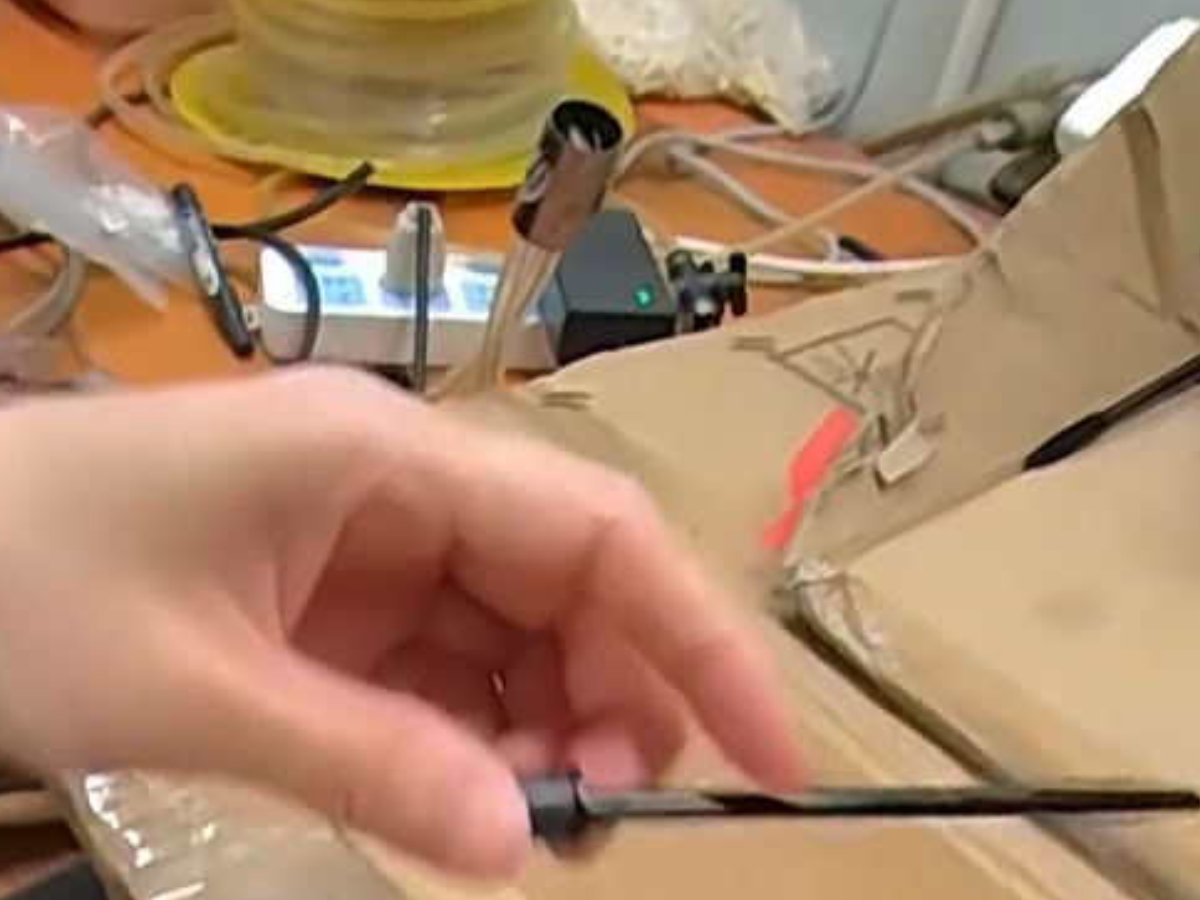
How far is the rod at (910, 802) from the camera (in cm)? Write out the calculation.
Edge pixels: (529, 810), (1199, 810)
True size ~ 9.0 cm
Apparent size = 1199 - 529 = 670 px
Focal length ~ 1520 px
Distance = focal length * true size / apparent size = 1520 * 9.0 / 670 = 20.4 cm
